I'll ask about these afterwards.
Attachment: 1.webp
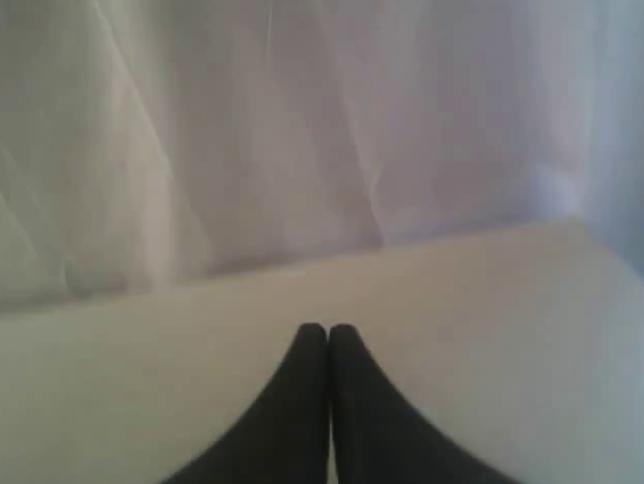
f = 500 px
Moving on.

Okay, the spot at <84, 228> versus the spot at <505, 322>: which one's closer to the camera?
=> spot at <505, 322>
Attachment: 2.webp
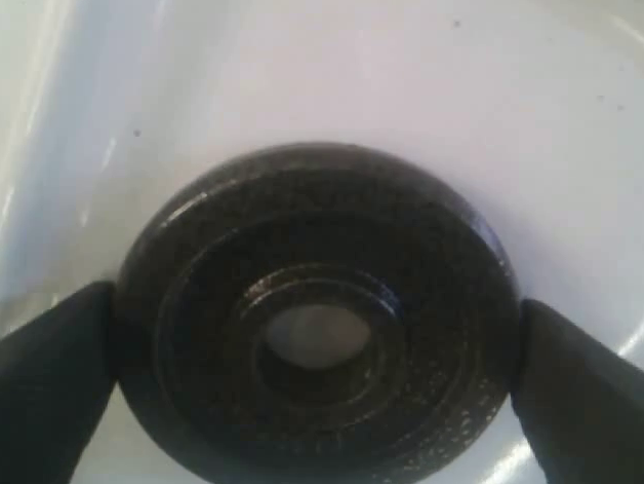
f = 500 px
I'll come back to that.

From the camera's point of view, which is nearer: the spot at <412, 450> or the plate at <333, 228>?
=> spot at <412, 450>
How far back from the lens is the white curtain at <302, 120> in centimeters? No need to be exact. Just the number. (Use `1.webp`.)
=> 59
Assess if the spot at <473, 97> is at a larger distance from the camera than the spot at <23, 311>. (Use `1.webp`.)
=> No.
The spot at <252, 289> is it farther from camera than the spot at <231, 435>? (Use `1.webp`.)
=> Yes.
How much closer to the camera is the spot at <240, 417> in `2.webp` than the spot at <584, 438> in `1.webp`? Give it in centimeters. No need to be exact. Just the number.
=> 32
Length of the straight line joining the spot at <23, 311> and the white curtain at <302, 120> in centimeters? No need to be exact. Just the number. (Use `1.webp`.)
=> 47
